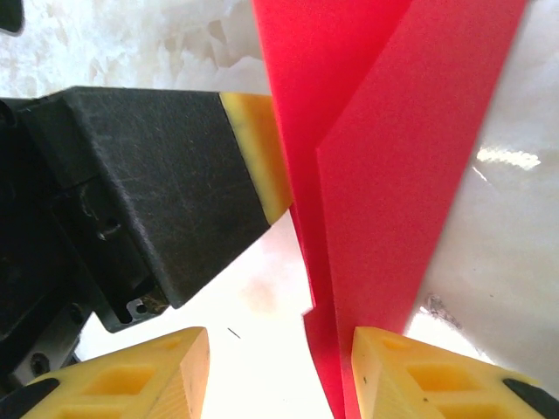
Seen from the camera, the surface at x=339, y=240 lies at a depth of 93 mm.
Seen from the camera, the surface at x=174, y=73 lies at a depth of 173 mm.
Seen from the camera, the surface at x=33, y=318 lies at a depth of 71 mm.
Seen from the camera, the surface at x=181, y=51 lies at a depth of 168 mm.
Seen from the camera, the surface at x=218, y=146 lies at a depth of 80 mm.
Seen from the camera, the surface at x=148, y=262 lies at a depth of 81 mm.
